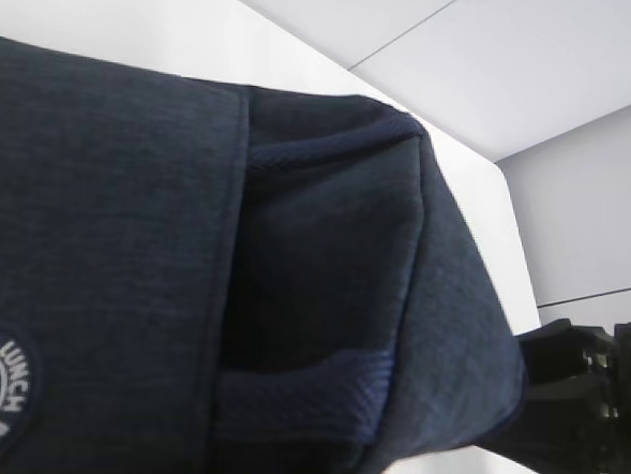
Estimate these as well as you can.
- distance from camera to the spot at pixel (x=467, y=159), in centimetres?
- 84.5 centimetres.
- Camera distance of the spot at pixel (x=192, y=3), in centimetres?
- 48.2 centimetres.
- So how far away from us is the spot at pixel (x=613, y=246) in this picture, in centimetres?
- 77.5 centimetres.
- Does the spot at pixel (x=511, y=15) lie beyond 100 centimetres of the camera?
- No.
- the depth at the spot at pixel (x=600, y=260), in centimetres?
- 78.5 centimetres.
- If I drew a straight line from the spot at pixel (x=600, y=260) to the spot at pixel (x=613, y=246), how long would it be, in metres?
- 0.027 metres.
